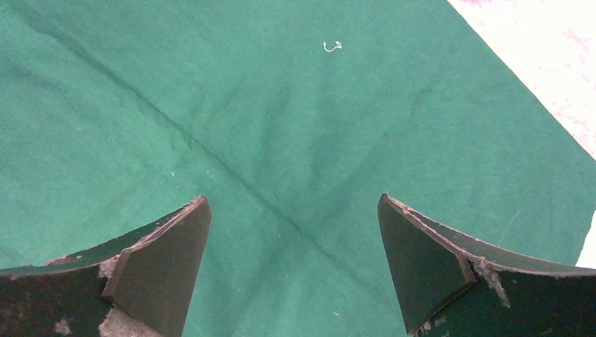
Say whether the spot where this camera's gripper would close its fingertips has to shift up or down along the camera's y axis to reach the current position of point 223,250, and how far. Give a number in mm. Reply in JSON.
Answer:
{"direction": "down", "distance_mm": 53}

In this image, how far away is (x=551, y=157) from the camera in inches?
13.98

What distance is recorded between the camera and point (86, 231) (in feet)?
0.77

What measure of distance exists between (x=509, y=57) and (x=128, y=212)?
0.43 meters

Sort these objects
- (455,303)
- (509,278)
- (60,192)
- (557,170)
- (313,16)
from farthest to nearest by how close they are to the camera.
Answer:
(557,170) > (313,16) > (60,192) > (455,303) > (509,278)

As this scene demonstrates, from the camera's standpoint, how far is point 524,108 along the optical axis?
34.9 centimetres

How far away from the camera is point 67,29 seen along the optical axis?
0.24 meters

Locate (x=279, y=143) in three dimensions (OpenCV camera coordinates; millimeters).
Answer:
(-16, -24, 277)

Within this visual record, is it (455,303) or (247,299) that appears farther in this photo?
(247,299)

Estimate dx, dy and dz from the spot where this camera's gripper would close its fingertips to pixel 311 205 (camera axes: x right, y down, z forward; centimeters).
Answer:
(1.5, 1.6, 13.1)

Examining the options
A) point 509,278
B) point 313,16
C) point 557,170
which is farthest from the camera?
point 557,170

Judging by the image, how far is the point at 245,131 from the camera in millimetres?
270

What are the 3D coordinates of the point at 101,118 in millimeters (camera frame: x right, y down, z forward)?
(-157, -41, 243)

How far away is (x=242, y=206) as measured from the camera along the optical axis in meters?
0.27

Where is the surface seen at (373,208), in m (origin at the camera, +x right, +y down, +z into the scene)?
(0.075, 0.038, 0.296)

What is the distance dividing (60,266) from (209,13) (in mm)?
258

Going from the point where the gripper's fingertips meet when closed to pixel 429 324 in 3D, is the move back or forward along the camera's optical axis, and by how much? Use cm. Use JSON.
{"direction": "back", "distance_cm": 5.6}

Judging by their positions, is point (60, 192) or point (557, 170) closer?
point (60, 192)

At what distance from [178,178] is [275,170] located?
83 mm

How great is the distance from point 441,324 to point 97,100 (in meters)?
0.27

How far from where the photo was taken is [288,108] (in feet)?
0.92

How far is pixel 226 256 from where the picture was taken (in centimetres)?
26.0

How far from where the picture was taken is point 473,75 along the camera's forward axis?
1.097 feet

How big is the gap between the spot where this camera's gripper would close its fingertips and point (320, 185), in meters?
0.14

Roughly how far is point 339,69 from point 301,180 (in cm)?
11.5

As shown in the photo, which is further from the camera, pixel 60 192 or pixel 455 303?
pixel 60 192

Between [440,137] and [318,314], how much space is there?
217 mm
